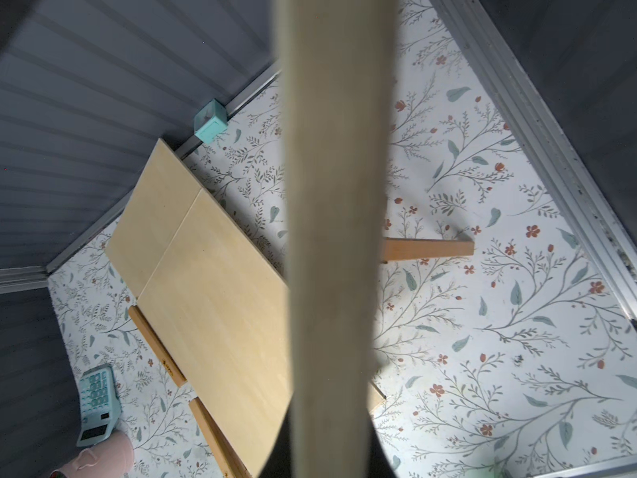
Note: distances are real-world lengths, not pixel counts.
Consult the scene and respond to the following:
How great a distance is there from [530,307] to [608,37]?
290mm

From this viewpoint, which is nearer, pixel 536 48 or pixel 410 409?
pixel 536 48

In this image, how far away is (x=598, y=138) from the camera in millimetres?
318

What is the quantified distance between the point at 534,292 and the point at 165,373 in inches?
28.37

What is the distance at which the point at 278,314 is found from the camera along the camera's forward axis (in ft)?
1.458

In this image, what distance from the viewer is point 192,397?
0.589m

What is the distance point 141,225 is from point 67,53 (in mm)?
298

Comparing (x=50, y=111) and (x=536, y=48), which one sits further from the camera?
(x=50, y=111)

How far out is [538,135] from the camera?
0.359 metres

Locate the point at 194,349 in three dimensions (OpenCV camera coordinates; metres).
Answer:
(-0.235, 0.195, 0.525)

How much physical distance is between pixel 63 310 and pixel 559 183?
1116 mm

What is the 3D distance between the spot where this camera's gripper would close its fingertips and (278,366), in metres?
0.391

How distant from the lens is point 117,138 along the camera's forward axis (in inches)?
20.20

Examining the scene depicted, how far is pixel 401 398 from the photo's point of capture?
0.423 m

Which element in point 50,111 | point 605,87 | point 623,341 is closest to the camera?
point 605,87

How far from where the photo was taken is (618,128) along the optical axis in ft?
0.931

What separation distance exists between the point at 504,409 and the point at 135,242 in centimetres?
71.9

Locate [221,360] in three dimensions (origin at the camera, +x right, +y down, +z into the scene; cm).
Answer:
(-17.6, 20.6, 50.0)

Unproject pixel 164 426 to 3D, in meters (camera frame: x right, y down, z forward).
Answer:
(-0.343, 0.390, 0.621)

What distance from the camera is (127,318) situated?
0.660 meters

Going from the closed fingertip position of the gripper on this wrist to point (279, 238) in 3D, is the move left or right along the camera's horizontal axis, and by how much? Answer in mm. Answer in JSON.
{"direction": "left", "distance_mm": 76}

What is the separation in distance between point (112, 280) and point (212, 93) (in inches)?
19.34

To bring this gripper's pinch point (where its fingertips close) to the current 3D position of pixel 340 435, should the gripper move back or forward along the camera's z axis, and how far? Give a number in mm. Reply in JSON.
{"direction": "back", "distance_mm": 38}

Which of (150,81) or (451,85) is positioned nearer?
(451,85)

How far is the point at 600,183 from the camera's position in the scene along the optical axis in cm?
35.3

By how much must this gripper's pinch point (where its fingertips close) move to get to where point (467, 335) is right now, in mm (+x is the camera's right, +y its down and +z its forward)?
(214, 83, 289)

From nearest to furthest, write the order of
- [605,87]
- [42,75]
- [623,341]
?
[605,87] < [623,341] < [42,75]
